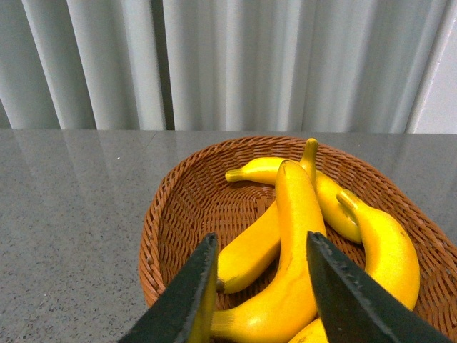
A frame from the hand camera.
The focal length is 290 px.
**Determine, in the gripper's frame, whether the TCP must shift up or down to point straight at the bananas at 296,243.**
down

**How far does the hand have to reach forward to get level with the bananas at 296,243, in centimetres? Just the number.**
9.6

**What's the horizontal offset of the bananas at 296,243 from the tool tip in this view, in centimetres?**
4.7 right

